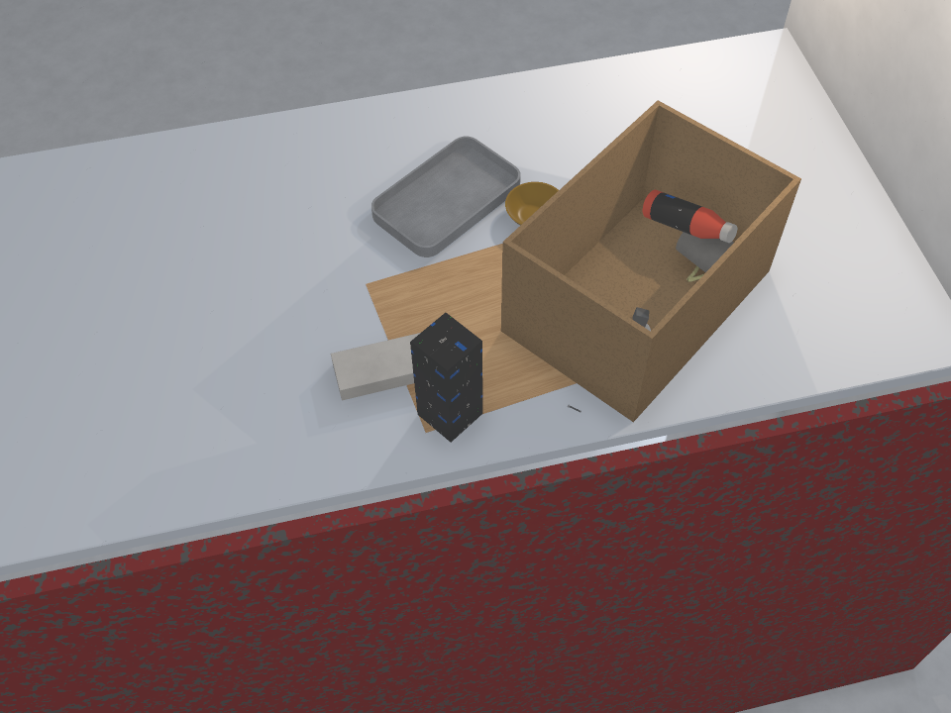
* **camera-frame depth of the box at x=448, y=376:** 145 centimeters
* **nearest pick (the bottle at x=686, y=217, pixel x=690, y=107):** the bottle at x=686, y=217
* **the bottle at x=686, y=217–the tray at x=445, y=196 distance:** 43 centimeters
